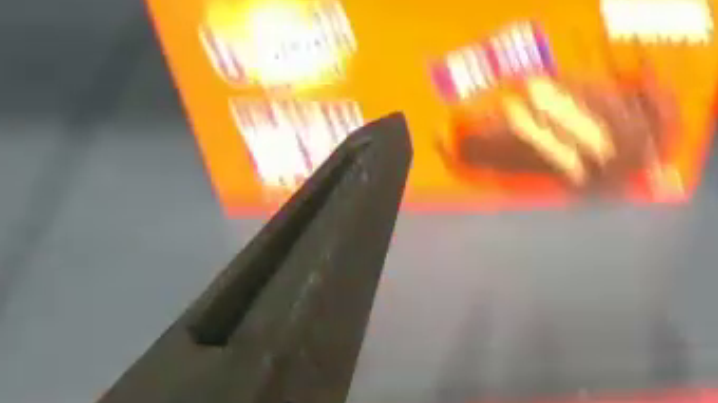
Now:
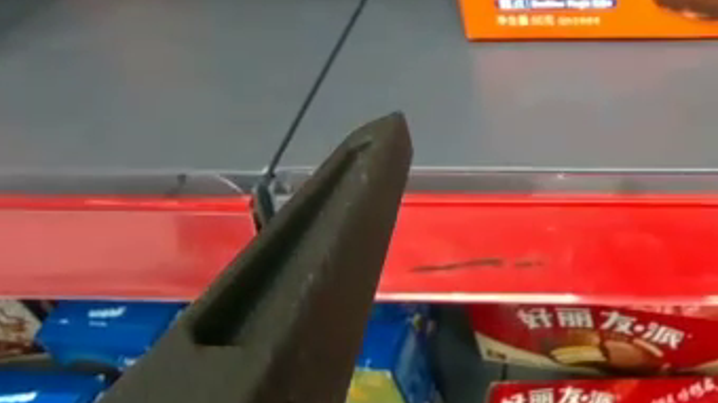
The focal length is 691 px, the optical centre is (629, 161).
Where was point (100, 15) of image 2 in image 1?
out of view
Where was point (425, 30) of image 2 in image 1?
[161, 191]
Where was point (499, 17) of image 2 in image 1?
[258, 183]
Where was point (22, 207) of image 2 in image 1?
out of view
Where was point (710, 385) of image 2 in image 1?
out of view
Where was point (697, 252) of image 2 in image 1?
out of view
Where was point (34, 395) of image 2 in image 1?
out of view
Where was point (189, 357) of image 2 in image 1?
on the gripper
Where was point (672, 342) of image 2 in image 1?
out of view
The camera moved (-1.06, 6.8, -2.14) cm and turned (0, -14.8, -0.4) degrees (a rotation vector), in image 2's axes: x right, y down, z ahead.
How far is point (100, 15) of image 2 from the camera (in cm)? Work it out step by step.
In image 1: out of view, so can't triangulate
Estimated depth: about 31.9 cm
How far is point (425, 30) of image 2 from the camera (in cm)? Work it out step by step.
In image 1: (161, 191)
Lens distortion: small
With the camera's turn undone = (161, 191) rotated by (0, 14.8, 0.4) degrees = (387, 185)
Shift in y = 185 - 30 = 155 px
Pixels from centre = 185 - 161 = 24 px
Depth = (focal length * move down - pixels from centre * move ahead) / shift = (691 * 6.8 - 24 * (-2.14)) / 155 = (4698.8 - (-51.36)) / 155 = 4750.16 / 155 = 30.6 cm
